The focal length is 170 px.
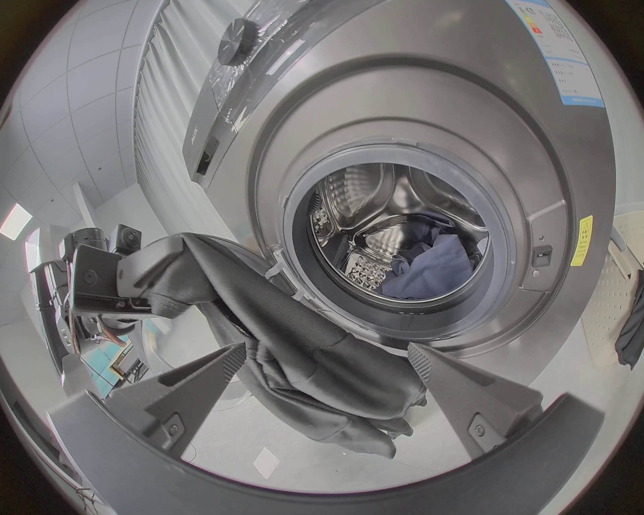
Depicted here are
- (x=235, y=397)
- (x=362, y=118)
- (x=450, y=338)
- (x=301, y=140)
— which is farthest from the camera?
(x=235, y=397)

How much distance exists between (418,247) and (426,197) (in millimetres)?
150

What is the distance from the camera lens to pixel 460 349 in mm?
227

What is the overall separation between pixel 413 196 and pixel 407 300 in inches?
10.17

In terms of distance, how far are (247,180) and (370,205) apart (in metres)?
0.351

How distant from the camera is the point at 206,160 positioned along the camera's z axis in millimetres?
252

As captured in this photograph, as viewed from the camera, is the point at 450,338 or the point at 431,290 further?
the point at 431,290

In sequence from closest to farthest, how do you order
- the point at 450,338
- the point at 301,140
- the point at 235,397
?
the point at 301,140 → the point at 450,338 → the point at 235,397

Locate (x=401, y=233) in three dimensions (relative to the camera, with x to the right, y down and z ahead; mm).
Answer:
(246, -73, 504)

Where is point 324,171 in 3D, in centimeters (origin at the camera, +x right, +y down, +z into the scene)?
(0.3, -9.0, 17.3)

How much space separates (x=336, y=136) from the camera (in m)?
0.149

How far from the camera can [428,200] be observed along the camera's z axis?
383 millimetres

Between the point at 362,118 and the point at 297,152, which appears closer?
the point at 362,118

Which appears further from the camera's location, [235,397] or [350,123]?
[235,397]

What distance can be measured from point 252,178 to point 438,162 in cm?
23.3

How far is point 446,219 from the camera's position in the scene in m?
0.391

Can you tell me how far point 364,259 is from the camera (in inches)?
22.91

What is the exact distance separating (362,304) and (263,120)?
1.185ft

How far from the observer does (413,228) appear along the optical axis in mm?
474

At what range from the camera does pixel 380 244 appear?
556mm

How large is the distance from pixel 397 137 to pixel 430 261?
30.1 cm

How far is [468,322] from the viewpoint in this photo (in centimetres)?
18.7

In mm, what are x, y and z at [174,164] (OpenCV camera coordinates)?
(-1416, -892, 1237)
